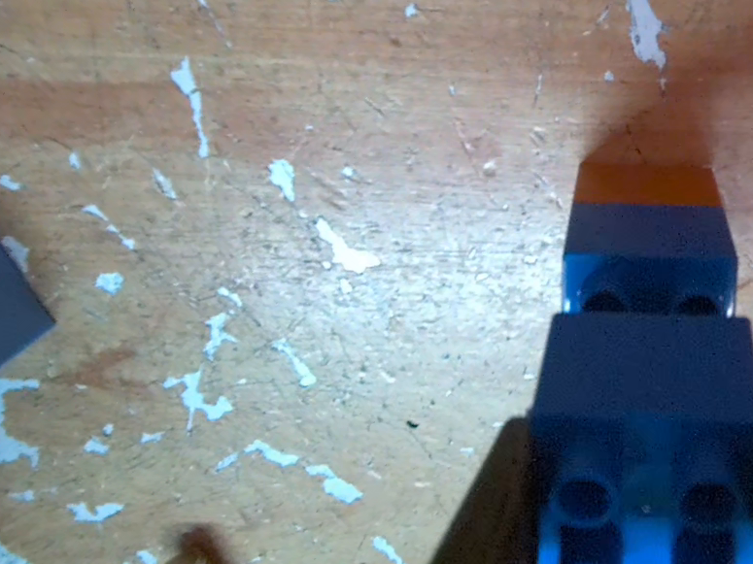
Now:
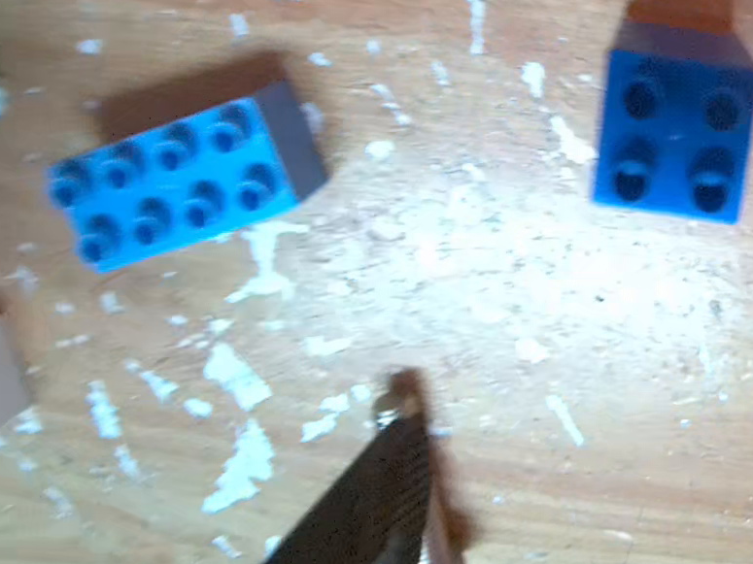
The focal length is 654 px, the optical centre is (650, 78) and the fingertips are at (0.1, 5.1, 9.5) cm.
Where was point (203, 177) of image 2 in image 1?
out of view
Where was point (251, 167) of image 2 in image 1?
out of view
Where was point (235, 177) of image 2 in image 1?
out of view
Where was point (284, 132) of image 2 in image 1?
out of view
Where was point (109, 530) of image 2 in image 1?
out of view
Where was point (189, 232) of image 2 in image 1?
out of view
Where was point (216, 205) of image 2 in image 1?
out of view
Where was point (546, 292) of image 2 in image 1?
[346, 424]
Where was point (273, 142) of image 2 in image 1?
out of view
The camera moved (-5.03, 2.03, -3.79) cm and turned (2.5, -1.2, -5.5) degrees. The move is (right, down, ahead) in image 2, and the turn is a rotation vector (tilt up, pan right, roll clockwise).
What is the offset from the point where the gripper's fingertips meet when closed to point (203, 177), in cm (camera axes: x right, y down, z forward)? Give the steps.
Match in image 1: out of view, so can't triangulate
Depth ≈ 18.0 cm
Right of the camera ≈ -12.3 cm
Down from the camera ≈ 2.5 cm
Offset = (right, down, depth) - fingertips = (-12.3, 2.5, 18.0) - (0.1, 5.1, 9.5) = (-12.4, -2.6, 8.5) cm
If I closed now, would that point be between the fingertips? no
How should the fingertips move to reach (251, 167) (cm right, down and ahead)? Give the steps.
Match in image 1: out of view, so can't triangulate
Depth ≈ 17.9 cm
Right of the camera = (x - centre x) · depth / focal length = (251 - 650) · 17.9 / 654 = -10.9 cm
Down from the camera = (y - centre y) · depth / focal length = (167 - 78) · 17.9 / 654 = 2.4 cm
Offset = (right, down, depth) - fingertips = (-10.9, 2.4, 17.9) - (0.1, 5.1, 9.5) = (-11.0, -2.7, 8.4) cm
If I closed now, would that point be between the fingertips? no
